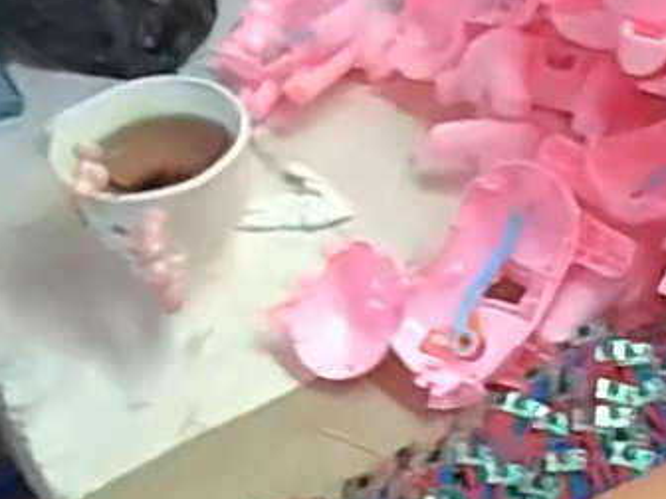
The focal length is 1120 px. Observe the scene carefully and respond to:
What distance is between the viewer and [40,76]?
810mm

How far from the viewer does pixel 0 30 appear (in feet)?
2.842

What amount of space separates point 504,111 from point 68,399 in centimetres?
29.6

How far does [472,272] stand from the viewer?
1.887 ft

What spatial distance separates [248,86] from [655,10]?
34.0 cm

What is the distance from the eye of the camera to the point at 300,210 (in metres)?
0.682

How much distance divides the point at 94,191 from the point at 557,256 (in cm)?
22.8

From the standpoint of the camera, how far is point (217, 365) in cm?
61.0

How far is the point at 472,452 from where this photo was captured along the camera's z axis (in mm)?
463

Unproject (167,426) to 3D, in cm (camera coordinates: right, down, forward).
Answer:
(-8.2, 9.0, 57.1)

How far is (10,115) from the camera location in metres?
0.804

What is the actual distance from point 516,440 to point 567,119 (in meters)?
0.264

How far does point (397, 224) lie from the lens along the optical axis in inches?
26.45

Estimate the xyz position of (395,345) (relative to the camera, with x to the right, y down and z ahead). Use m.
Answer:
(0.033, 0.050, 0.574)

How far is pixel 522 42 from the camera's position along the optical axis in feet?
2.293

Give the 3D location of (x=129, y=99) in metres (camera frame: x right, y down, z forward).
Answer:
(-0.113, -0.084, 0.652)
